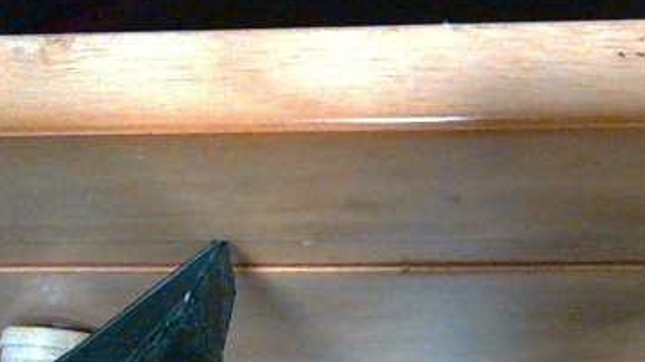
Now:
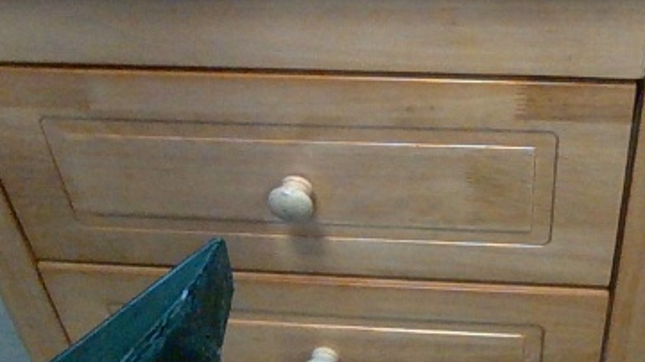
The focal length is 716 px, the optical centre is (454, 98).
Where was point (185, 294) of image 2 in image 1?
on the gripper
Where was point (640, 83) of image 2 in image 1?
out of view
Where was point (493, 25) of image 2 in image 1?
out of view
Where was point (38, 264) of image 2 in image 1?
out of view
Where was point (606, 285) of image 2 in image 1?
out of view
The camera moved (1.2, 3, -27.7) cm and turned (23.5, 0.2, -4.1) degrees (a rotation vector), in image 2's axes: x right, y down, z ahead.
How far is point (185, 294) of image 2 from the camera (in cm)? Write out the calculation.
Same point in image 1: it moves with the camera, so can't triangulate
Depth ≈ 8.4 cm
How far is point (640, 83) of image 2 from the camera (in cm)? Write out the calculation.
Same point in image 1: out of view, so can't triangulate
Depth ≈ 36.3 cm
